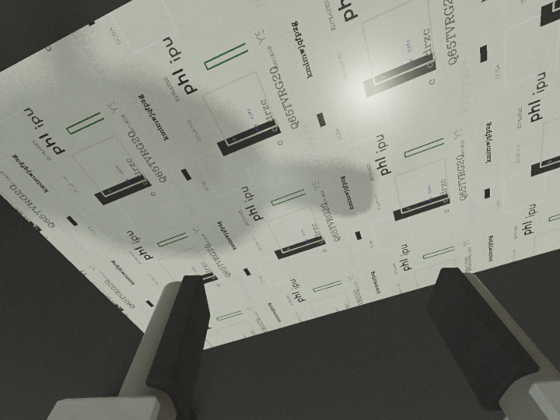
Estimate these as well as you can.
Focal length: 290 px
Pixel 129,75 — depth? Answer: The depth is 12.7 centimetres.
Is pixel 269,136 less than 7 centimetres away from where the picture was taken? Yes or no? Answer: No
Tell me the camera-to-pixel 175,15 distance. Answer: I'd estimate 11.6 centimetres.
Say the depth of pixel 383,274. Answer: Close to 19.3 centimetres.
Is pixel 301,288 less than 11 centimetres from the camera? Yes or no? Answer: No
